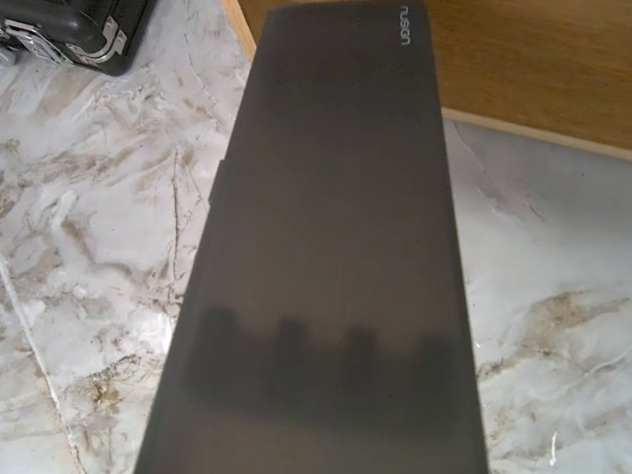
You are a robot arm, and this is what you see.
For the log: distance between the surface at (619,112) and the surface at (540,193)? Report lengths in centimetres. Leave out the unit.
6.0
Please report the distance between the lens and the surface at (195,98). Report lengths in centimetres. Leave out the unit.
33.7
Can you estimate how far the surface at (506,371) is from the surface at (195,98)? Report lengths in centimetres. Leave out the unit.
28.1
